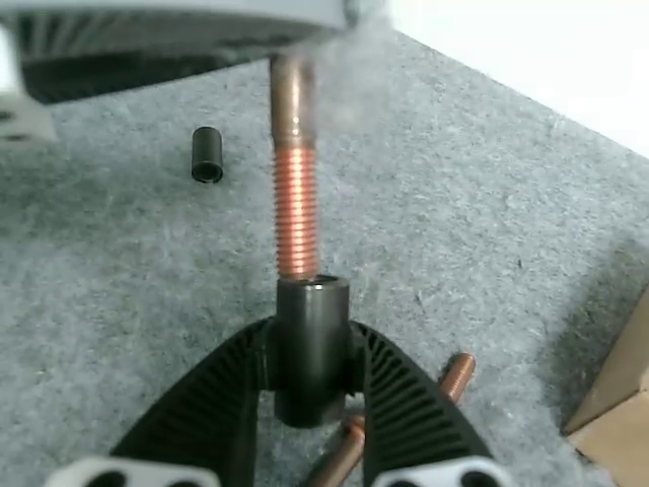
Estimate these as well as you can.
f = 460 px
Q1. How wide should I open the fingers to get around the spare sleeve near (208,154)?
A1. Roughly 1.7 cm

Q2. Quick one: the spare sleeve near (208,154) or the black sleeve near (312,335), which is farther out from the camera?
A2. The spare sleeve

